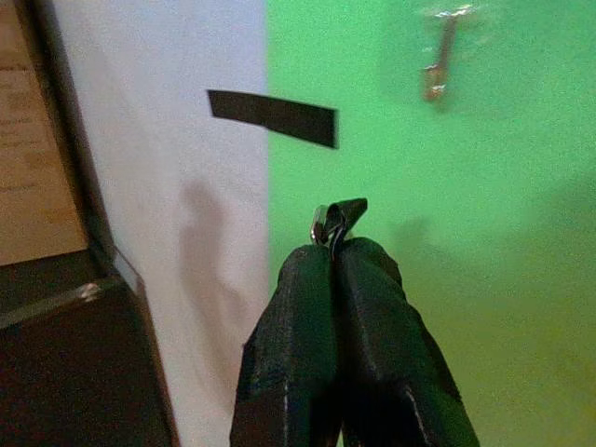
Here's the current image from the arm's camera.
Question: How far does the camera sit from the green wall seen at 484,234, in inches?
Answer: 4.7 inches

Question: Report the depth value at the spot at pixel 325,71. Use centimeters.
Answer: 15.3 centimeters

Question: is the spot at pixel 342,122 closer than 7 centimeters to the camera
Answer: Nope

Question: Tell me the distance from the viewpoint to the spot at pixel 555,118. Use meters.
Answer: 0.097 meters

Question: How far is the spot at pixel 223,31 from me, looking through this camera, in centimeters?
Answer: 20.3 centimeters

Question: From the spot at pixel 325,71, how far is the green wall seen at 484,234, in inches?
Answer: 3.4 inches

